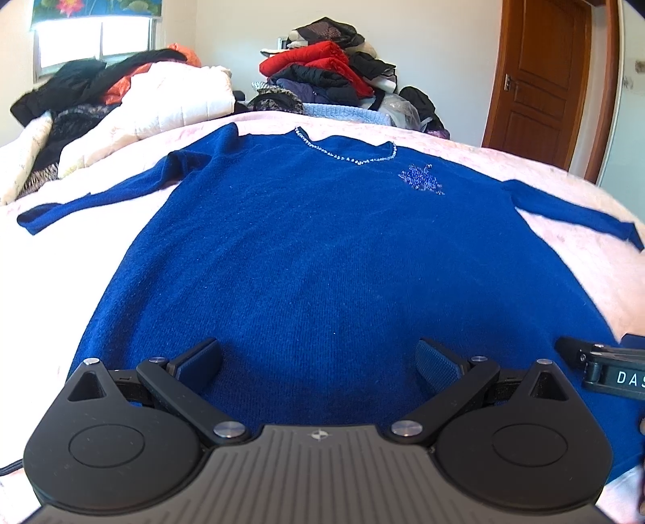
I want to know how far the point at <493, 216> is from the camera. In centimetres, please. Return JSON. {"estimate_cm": 31.4}
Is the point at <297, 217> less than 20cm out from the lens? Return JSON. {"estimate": false}
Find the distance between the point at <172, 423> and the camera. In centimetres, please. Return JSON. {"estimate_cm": 5.7}
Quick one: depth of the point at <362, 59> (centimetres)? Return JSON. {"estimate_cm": 159.1}
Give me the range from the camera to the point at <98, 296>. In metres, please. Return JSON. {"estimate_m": 0.169}
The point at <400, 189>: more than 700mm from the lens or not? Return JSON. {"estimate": false}
